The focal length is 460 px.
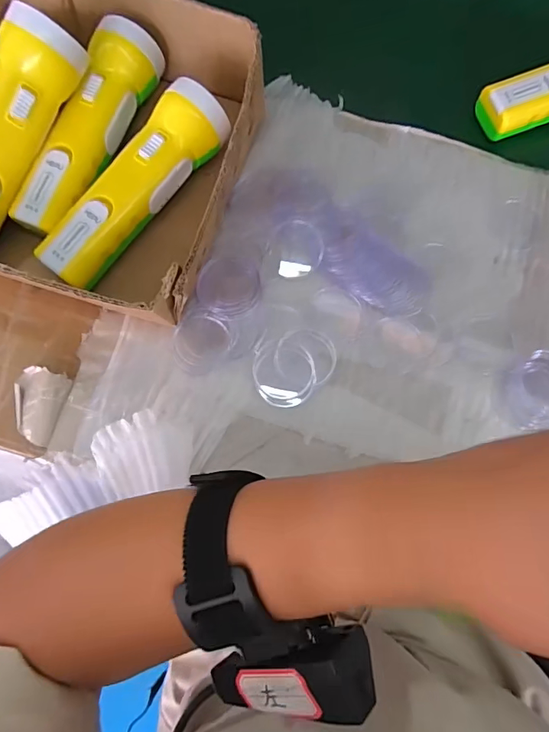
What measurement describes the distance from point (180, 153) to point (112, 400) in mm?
182

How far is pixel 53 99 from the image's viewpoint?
1.032 feet

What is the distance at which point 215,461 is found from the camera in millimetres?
316

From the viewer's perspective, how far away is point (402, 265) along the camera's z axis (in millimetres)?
353

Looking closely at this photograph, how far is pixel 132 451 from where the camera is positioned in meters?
0.305

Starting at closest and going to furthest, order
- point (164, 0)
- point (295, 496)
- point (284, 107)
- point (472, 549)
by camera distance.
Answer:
1. point (472, 549)
2. point (295, 496)
3. point (164, 0)
4. point (284, 107)

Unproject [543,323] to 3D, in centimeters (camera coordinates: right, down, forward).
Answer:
(20.6, -3.3, 35.0)

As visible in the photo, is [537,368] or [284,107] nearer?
[537,368]

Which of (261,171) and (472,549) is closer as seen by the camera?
(472,549)

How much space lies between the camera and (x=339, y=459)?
0.323m

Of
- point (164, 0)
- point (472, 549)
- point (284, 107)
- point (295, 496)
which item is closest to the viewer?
point (472, 549)

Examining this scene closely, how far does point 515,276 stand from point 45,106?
365 millimetres

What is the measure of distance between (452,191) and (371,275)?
0.334 feet

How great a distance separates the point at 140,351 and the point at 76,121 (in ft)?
0.563

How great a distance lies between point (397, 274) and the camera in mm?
351

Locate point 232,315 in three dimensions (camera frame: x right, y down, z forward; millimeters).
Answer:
(-31, -37, 340)

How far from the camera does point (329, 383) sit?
0.334 metres

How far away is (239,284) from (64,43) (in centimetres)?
19.3

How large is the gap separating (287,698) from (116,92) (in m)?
0.388

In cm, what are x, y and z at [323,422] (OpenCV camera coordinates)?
(3.5, 4.0, 32.6)

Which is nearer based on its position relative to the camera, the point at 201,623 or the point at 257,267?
the point at 201,623

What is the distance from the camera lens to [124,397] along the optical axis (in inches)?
12.87

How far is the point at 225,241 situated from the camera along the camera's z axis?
34.8 cm
